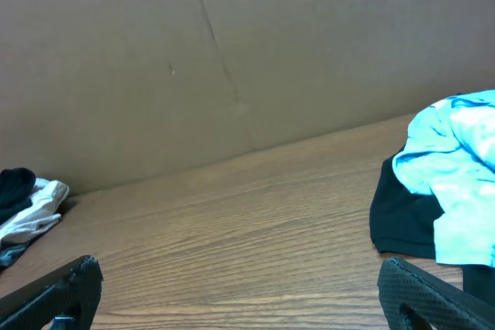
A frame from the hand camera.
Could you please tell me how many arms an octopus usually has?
Eight arms
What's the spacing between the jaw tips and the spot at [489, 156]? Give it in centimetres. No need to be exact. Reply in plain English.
approx 37 cm
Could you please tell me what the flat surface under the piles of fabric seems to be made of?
Wood, or a wood-look material
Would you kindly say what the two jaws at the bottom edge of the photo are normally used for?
They are normally used for gripping and picking things up.
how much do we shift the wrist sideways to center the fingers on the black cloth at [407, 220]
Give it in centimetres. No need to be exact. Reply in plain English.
Around 18 cm right.
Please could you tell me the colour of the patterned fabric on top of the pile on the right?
It is light blue with paler, whitish patches.
